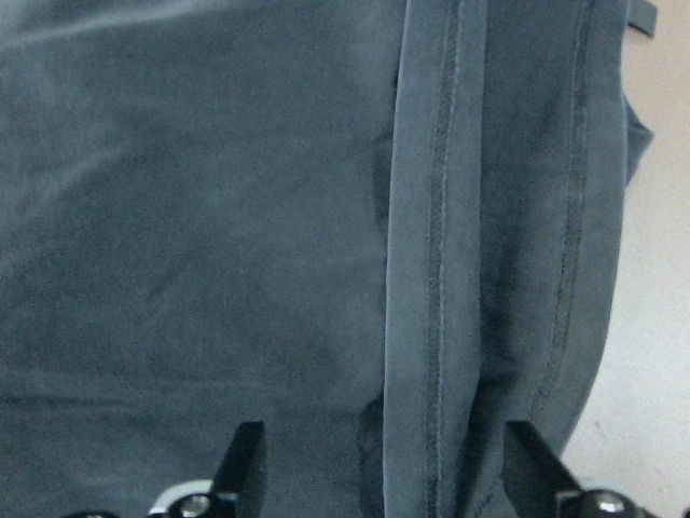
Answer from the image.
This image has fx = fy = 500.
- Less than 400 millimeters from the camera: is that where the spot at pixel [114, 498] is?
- Yes
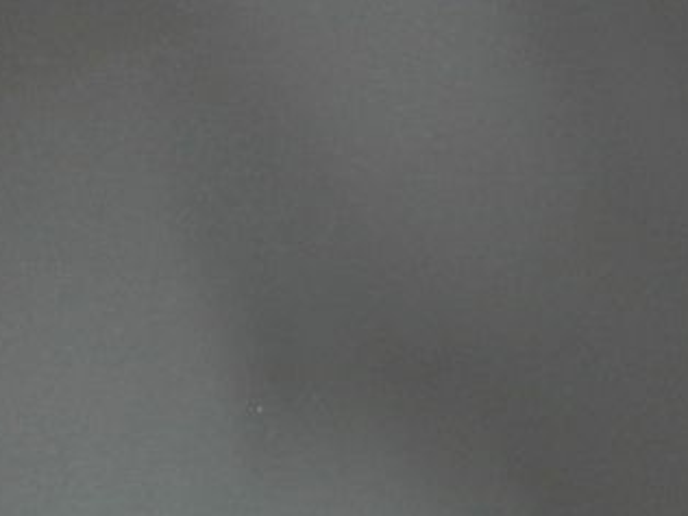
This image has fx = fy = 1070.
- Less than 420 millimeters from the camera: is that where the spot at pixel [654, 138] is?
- Yes
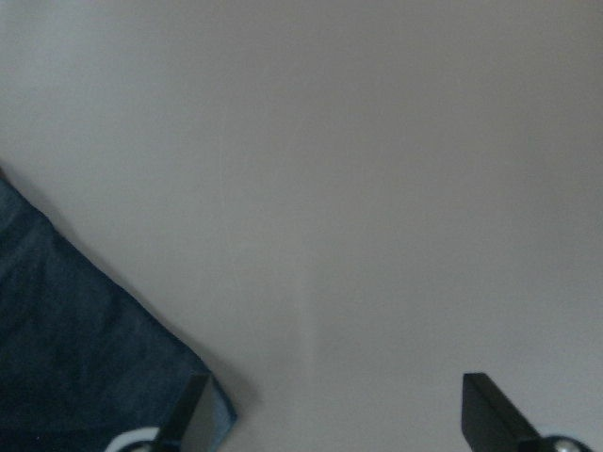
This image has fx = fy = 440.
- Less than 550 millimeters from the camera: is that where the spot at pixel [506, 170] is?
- Yes
